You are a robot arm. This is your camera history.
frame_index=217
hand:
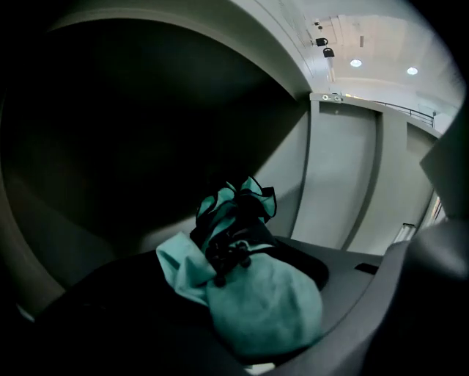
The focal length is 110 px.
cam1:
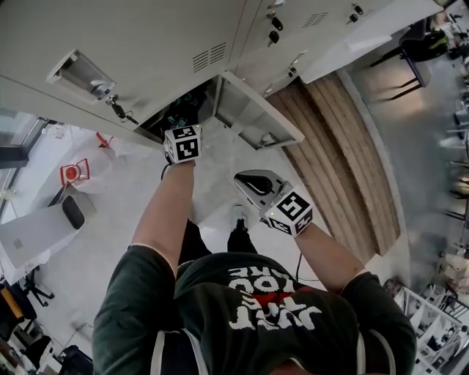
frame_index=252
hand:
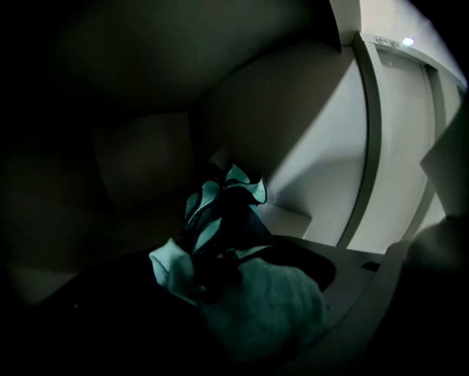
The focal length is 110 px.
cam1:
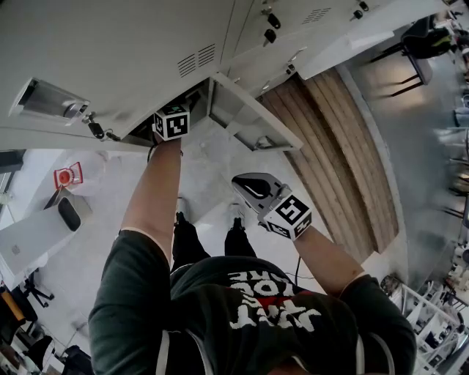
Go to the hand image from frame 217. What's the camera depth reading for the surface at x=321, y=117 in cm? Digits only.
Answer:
11
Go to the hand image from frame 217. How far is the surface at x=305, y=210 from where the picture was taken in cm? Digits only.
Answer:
16
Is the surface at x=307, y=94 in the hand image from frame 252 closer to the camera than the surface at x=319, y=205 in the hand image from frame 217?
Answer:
yes
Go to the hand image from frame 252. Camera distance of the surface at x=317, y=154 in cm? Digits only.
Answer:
10
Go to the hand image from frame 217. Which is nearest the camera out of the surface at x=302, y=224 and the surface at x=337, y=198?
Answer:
surface at x=337, y=198
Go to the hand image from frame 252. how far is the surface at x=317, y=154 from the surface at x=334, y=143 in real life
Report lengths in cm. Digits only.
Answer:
2
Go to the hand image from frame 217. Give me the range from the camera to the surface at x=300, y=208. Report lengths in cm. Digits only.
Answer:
16
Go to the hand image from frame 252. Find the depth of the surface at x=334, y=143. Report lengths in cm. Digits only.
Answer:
9
